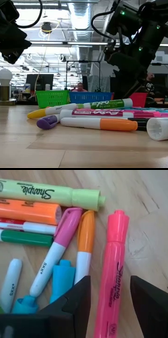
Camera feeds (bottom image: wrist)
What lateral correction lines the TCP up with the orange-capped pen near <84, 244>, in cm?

I'd say 2 cm to the left.

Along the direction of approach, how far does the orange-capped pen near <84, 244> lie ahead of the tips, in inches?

Still 1 in.

